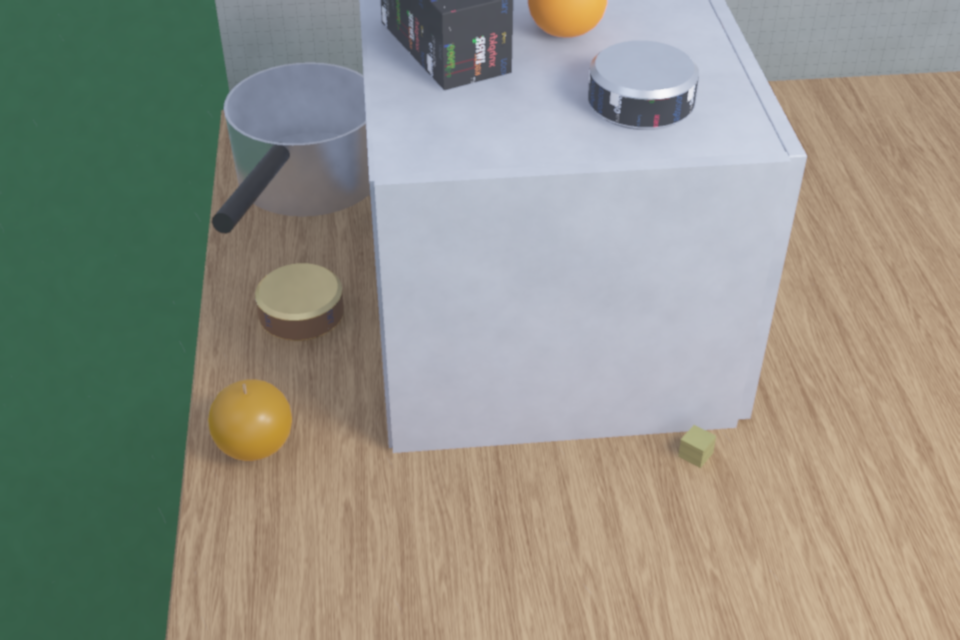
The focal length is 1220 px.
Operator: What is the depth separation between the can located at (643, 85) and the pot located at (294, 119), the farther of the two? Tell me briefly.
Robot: 517 millimetres more distance.
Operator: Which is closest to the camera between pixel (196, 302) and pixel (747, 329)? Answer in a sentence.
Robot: The nearer one is pixel (747, 329).
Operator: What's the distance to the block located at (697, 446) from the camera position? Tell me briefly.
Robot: Somewhere near 1057 millimetres.
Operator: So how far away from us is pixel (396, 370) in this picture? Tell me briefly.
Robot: 1014 millimetres.
